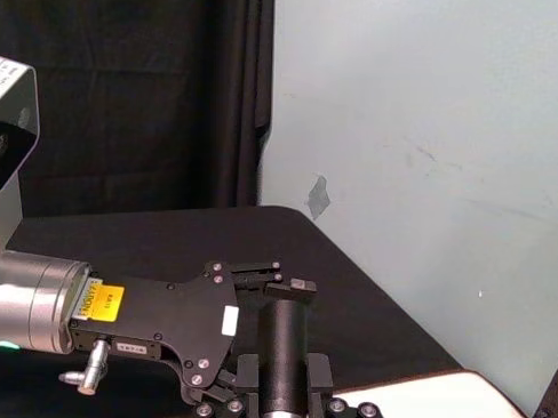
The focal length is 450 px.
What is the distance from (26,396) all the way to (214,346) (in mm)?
217

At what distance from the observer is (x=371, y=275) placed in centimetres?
59.9

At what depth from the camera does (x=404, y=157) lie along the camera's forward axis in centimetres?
53.9

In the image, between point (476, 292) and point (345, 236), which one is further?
point (345, 236)

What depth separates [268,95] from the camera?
873 millimetres

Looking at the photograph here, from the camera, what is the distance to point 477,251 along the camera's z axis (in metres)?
0.44

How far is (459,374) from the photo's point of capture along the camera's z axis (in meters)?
0.43

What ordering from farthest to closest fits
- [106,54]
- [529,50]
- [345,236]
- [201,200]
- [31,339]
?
1. [201,200]
2. [106,54]
3. [345,236]
4. [529,50]
5. [31,339]

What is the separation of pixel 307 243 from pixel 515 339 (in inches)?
12.57

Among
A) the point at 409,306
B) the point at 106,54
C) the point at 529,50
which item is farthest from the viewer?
the point at 106,54

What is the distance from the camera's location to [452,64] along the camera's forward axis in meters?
0.47

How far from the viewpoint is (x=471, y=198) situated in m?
0.45

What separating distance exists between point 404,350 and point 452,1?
1.167 ft

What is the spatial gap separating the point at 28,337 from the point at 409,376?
334mm

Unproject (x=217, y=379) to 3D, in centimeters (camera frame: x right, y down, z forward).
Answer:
(-3.4, 9.6, 24.7)

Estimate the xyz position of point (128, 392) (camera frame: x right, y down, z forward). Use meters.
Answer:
(-0.128, 0.156, 0.371)

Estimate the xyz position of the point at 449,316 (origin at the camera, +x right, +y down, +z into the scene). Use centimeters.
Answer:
(17.9, 11.4, 47.5)

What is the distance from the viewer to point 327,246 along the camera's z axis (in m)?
0.67

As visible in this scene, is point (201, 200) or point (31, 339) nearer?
point (31, 339)

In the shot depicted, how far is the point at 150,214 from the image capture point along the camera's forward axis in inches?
28.18

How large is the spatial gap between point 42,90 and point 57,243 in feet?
1.15

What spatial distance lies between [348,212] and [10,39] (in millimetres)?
638

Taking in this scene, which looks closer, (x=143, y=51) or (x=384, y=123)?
(x=384, y=123)
